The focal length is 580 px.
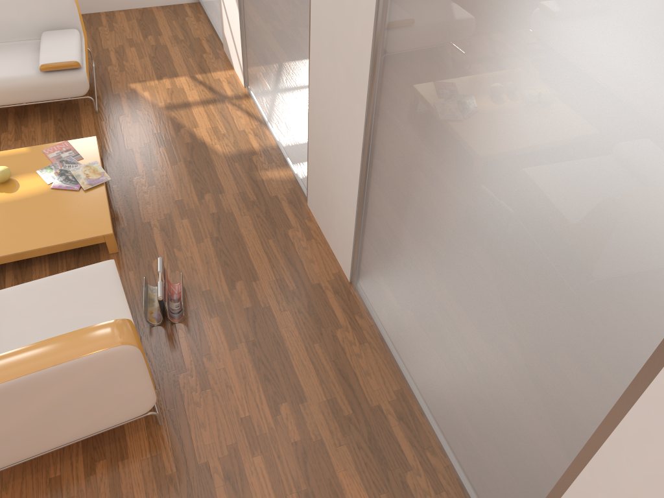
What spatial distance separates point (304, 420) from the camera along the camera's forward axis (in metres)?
2.59

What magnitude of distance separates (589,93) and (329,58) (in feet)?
5.33

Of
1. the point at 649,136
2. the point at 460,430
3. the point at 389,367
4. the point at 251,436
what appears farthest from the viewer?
the point at 389,367

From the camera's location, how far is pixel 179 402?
2.62 metres

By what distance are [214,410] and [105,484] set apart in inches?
20.5

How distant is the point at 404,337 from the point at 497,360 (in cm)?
76

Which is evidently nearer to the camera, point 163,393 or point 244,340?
point 163,393

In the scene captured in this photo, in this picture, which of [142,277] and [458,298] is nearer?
[458,298]

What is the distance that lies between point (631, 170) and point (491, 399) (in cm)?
106

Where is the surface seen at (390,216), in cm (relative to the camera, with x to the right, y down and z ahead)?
(25, -14, 250)

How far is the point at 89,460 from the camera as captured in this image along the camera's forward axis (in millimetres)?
2414

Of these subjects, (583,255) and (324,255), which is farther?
(324,255)

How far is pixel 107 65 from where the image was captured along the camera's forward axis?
483 centimetres

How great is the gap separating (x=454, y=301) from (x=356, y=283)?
1079mm

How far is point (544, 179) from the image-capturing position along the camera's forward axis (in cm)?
149

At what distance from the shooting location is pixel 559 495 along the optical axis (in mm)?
1734

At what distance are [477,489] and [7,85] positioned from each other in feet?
12.7

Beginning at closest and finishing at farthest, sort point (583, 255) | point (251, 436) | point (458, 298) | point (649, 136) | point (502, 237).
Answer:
point (649, 136), point (583, 255), point (502, 237), point (458, 298), point (251, 436)

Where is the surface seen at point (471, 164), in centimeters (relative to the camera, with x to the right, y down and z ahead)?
(44, -26, 179)

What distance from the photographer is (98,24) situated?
5371 millimetres

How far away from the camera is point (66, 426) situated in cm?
220

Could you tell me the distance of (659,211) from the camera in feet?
3.86

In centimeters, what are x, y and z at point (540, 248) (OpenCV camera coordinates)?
(57, 0, 157)
